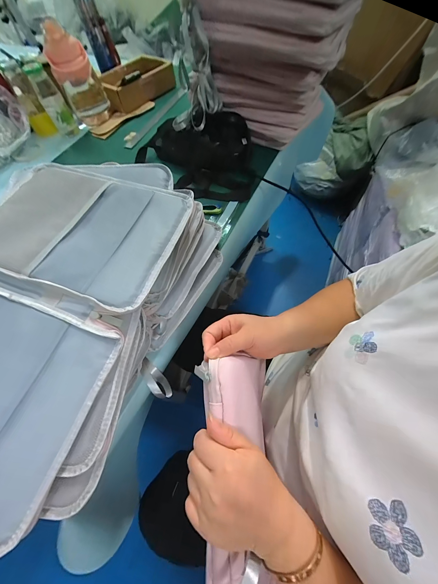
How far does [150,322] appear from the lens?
0.377 meters

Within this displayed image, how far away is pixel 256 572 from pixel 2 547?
0.234 metres

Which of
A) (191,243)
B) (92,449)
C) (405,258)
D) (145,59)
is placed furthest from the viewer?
(145,59)

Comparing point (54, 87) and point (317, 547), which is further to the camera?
point (54, 87)

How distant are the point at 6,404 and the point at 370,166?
1.586m

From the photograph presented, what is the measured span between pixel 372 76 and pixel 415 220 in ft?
3.430

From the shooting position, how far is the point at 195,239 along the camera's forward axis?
1.373 ft

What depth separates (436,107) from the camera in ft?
2.995

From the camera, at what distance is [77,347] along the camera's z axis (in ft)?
0.917

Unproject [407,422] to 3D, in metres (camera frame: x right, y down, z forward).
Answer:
(0.158, 0.110, 0.192)

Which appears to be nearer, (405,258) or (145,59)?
(405,258)

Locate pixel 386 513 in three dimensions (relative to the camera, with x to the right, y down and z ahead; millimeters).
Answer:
(131, 173, 179)

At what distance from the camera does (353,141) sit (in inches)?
47.74

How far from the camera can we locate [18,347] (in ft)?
0.923

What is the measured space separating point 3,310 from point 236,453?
1.088ft

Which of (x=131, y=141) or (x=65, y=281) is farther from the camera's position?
(x=131, y=141)

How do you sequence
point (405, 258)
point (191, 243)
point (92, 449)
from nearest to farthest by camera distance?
point (92, 449)
point (405, 258)
point (191, 243)

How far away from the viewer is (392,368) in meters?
0.216

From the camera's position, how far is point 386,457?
7.57 inches

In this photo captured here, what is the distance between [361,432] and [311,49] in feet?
1.901

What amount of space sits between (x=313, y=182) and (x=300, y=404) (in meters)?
1.369

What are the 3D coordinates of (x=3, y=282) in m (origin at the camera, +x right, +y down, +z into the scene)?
(-0.290, -0.012, 0.308)

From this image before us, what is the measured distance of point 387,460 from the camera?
19.1 centimetres
